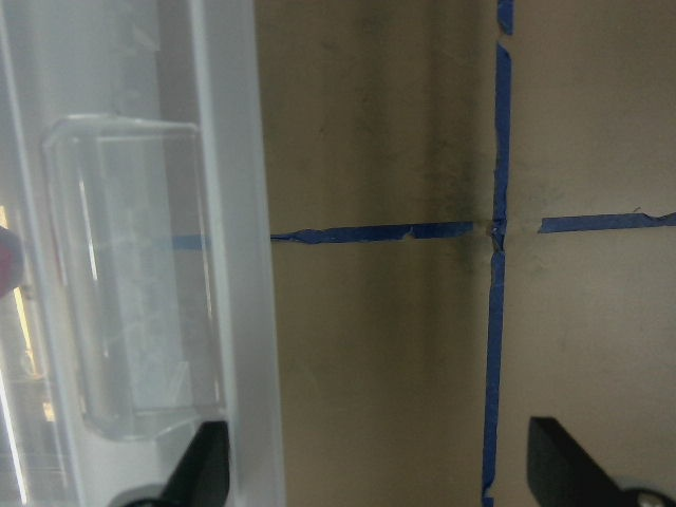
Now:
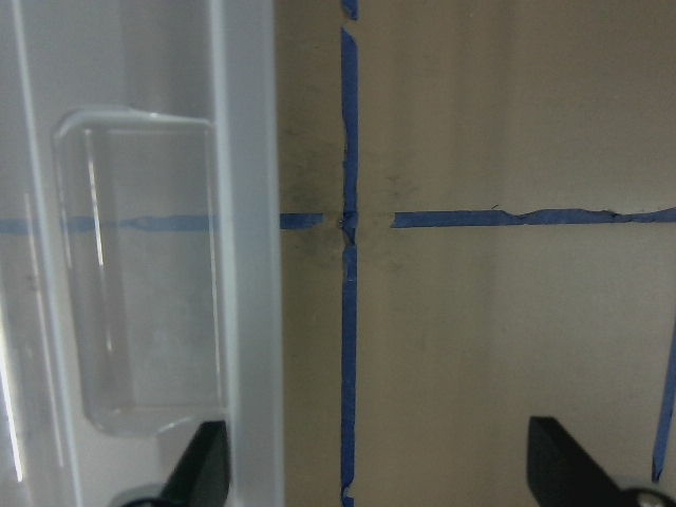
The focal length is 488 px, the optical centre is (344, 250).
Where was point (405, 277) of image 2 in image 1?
[549, 280]
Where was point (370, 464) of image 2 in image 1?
[510, 464]
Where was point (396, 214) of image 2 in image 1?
[543, 220]
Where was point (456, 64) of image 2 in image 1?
[604, 74]
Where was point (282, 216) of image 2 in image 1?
[435, 225]
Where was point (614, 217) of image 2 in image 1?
out of view
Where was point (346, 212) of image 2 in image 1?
[496, 220]
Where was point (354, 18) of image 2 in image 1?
[509, 33]
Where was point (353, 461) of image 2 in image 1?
[494, 461]
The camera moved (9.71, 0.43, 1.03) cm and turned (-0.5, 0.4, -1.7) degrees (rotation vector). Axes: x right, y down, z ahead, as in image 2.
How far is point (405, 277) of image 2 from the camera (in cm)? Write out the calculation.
Match in image 1: (549, 280)
Lens distortion: small
With the camera's turn undone = (549, 280) rotated by (0.5, -0.4, 1.7) degrees = (544, 282)
Disparity in x = 544 - 405 = 139 px
Pixels from centre = 544 - 344 = 200 px
Depth = (focal length * move right - pixels from centre * move ahead) / disparity = (488 * 9.71 - 200 * 1.03) / 139 = (4738.48 - 206) / 139 = 4532.48 / 139 = 32.6 cm
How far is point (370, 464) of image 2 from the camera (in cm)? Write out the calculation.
Match in image 1: (510, 464)
Lens distortion: small
With the camera's turn undone = (510, 464) rotated by (0.5, -0.4, 1.7) degrees = (499, 463)
Disparity in x = 499 - 370 = 129 px
Pixels from centre = 499 - 344 = 155 px
Depth = (focal length * move right - pixels from centre * move ahead) / disparity = (488 * 9.71 - 155 * 1.03) / 129 = (4738.48 - 159.65) / 129 = 4578.83 / 129 = 35.5 cm
